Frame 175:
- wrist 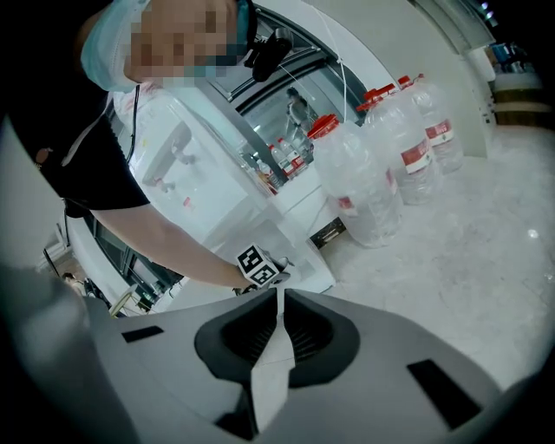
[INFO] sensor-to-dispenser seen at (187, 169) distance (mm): 339
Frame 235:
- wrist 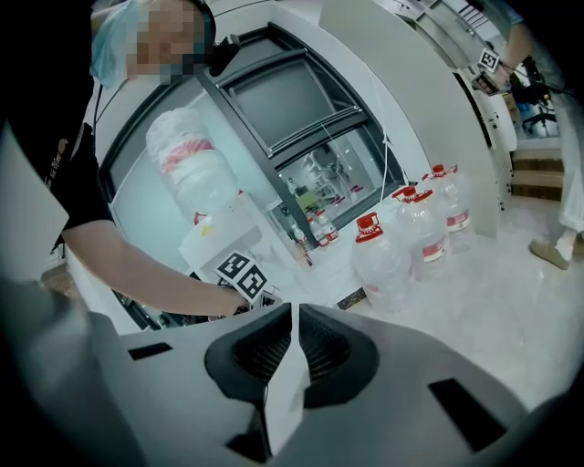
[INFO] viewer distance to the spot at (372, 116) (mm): 826
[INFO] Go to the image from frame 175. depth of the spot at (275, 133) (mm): 1031
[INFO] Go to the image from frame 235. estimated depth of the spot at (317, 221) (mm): 846
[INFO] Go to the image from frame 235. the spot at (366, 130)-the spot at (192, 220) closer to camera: spot at (192, 220)
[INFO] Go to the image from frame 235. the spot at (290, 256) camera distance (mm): 413
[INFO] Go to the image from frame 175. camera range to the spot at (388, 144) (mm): 388
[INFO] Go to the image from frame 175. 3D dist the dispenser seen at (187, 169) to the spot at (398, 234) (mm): 784
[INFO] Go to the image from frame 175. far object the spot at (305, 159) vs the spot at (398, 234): spot at (305, 159)
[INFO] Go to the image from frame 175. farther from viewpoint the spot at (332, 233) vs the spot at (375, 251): spot at (332, 233)
